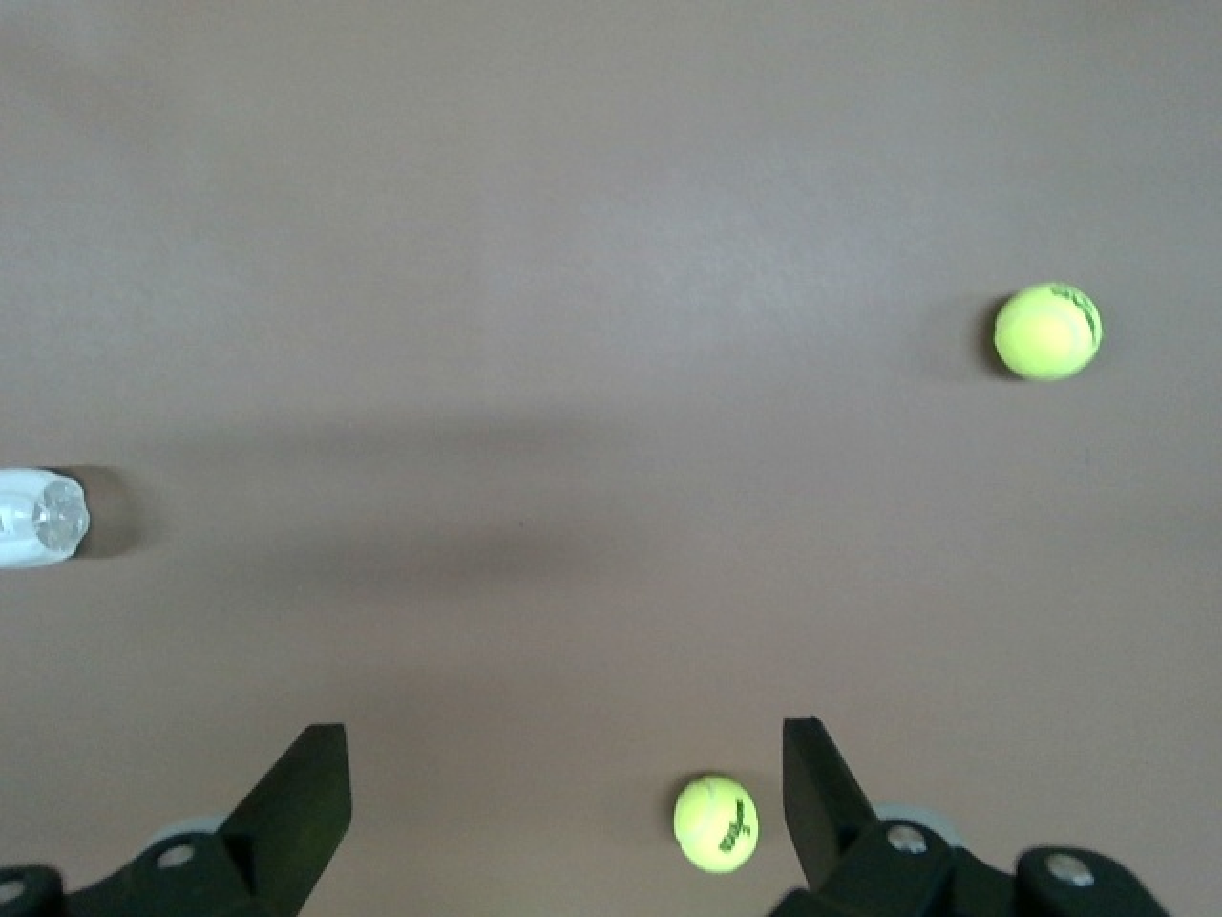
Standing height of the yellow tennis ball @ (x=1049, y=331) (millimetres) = 56
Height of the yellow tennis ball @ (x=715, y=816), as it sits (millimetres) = 58
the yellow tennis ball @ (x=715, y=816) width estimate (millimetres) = 65
